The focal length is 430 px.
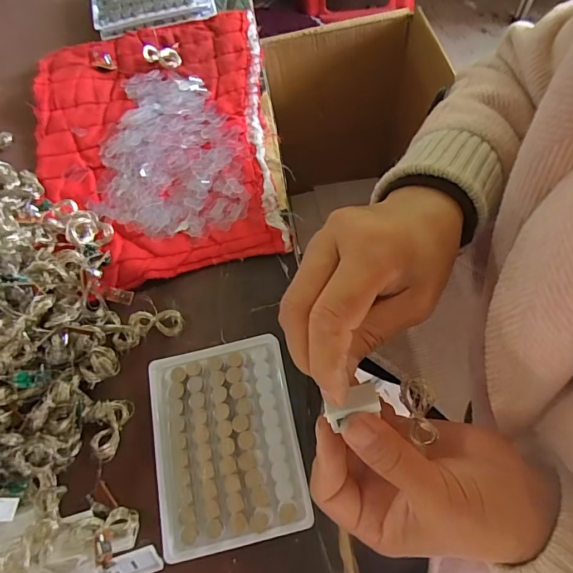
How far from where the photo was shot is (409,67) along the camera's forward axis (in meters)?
0.92

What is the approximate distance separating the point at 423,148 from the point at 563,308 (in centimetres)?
13.8

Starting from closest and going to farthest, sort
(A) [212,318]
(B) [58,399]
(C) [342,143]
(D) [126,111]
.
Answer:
(B) [58,399] → (A) [212,318] → (D) [126,111] → (C) [342,143]

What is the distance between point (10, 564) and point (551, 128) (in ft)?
1.26

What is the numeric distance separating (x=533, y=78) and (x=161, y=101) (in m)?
0.33

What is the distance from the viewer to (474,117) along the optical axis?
0.918 ft

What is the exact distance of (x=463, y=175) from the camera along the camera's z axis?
0.787 feet

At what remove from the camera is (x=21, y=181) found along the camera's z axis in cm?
40.9

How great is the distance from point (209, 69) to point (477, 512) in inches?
17.66

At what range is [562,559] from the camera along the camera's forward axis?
7.77 inches

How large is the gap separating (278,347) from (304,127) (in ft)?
2.57

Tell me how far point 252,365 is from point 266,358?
0.036 feet

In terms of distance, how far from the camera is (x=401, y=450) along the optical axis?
198 millimetres

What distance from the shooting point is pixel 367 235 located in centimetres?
19.2

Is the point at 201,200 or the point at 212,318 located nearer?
the point at 212,318

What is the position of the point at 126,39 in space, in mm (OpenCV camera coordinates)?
(-173, -271, 481)

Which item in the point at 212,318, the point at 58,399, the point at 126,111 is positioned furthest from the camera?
the point at 126,111

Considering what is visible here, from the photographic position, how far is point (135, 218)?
38.6 centimetres

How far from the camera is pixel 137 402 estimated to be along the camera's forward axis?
33.1cm

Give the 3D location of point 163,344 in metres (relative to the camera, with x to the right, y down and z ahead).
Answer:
(-0.095, 0.046, 0.343)

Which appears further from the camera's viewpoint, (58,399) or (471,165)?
(58,399)

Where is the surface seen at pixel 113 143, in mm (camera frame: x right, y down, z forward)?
(-162, -135, 416)

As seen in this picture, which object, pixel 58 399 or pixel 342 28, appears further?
pixel 342 28
